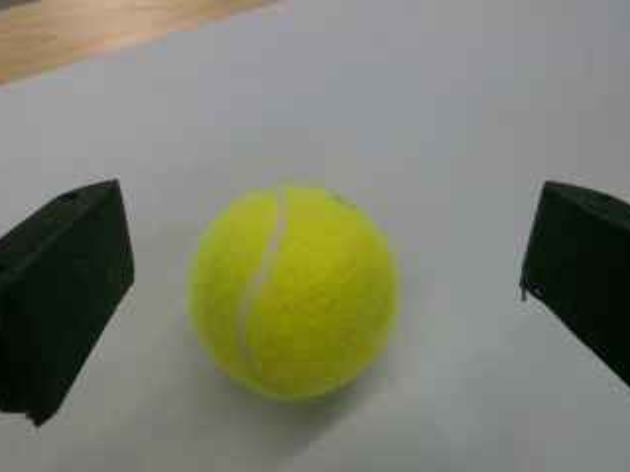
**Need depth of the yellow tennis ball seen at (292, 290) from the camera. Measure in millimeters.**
108 mm

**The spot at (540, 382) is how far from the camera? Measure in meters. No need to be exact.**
0.17 m

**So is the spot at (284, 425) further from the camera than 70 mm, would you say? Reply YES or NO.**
YES

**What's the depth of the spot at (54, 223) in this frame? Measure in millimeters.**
72 mm

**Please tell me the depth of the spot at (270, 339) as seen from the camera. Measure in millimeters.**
109 mm

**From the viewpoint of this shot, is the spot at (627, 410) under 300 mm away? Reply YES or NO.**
YES

